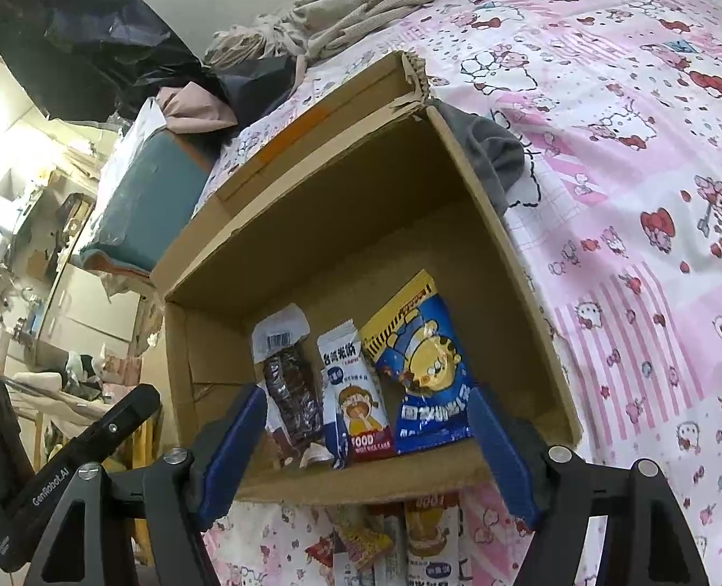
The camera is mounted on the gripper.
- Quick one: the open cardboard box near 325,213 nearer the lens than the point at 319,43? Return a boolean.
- True
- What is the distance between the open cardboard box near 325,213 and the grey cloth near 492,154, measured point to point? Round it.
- 15 cm.
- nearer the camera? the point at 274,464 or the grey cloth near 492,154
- The grey cloth near 492,154.
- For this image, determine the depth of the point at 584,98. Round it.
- 22 cm.
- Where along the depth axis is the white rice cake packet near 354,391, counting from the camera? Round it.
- 23 cm.
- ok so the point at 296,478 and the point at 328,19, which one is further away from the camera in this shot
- The point at 328,19.
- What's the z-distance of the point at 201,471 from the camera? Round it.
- 7 cm.
